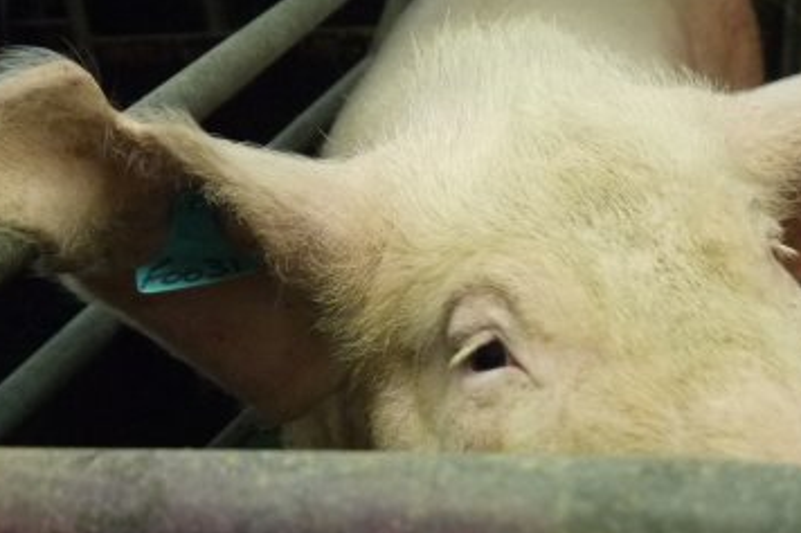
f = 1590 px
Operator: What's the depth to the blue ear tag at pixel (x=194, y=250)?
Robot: ~79.6 centimeters.
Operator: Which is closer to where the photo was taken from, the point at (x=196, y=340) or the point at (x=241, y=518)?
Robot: The point at (x=241, y=518).
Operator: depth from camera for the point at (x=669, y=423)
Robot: ~65.8 centimeters.
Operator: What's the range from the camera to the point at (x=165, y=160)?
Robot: ~74.4 centimeters.
